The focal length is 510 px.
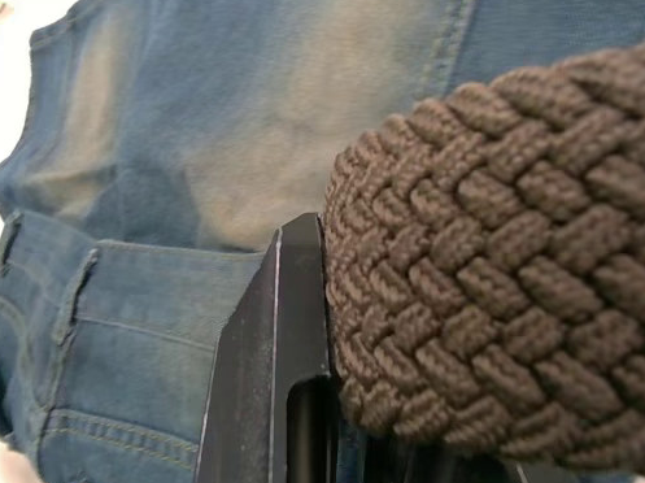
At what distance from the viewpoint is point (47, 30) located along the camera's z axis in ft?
1.54

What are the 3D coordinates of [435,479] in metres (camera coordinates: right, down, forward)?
(0.014, 0.029, 0.063)

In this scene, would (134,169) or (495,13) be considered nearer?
(495,13)

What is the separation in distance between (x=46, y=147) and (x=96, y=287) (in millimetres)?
233

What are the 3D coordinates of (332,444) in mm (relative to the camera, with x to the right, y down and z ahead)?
(1, 26, 65)

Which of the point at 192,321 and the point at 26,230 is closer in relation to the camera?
the point at 192,321

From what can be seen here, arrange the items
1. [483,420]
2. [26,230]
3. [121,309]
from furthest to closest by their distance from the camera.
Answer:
[26,230] → [121,309] → [483,420]

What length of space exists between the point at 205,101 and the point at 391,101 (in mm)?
101

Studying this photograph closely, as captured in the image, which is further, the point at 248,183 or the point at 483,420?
the point at 248,183

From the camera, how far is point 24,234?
37.2 cm

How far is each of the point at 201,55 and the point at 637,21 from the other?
19.2 centimetres

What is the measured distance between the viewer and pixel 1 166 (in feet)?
1.52

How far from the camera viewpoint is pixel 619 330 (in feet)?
0.18

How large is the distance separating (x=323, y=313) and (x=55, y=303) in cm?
26.2

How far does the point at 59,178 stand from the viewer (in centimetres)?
35.5

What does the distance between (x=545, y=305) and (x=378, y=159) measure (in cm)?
2.7

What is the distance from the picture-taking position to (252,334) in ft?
0.22

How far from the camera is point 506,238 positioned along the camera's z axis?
57 mm

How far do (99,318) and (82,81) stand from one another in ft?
0.82

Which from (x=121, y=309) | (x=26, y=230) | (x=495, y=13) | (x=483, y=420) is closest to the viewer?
(x=483, y=420)

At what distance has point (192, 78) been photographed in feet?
0.82

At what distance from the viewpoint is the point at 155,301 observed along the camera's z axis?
217 millimetres

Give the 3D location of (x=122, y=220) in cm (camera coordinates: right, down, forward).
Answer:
(-10.4, -1.1, 26.1)
